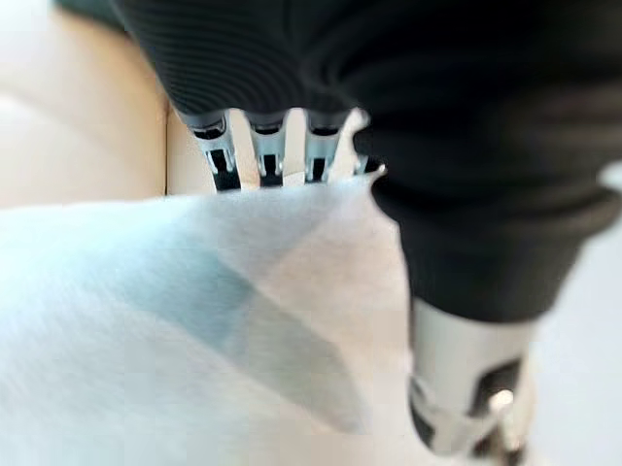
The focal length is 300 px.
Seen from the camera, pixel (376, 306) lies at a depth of 11.4 cm.
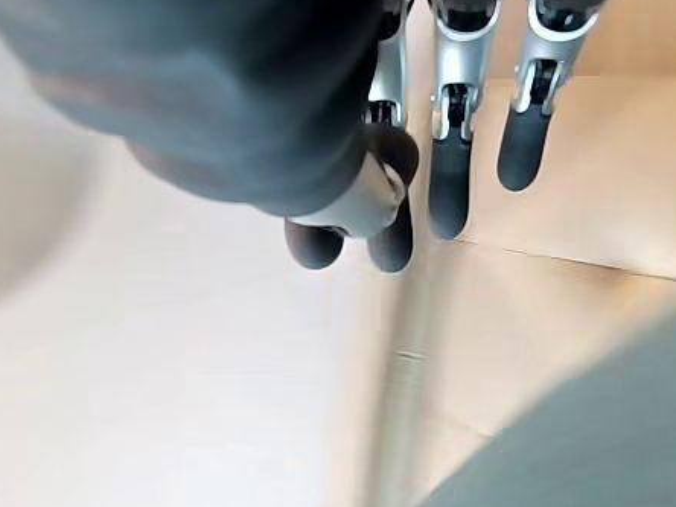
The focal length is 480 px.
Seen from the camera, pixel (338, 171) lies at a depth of 7.5 cm.
